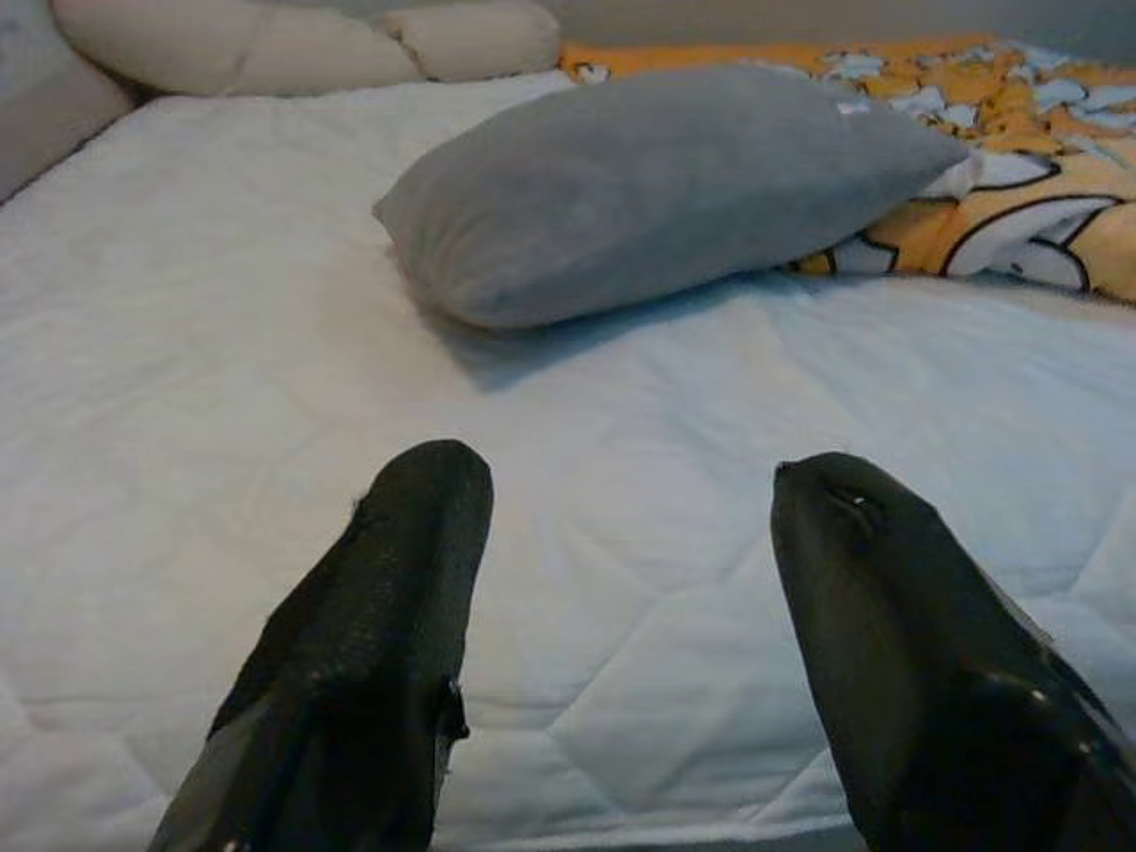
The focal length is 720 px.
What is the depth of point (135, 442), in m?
0.44
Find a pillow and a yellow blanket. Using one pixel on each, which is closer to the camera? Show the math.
Pillow: pixel (641, 187), depth ~ 46.5 cm
Yellow blanket: pixel (1039, 208), depth ~ 53.4 cm
Comparison: 46.5 < 53.4
Closer to the camera: pillow
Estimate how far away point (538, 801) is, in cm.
31.8
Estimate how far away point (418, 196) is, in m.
0.50
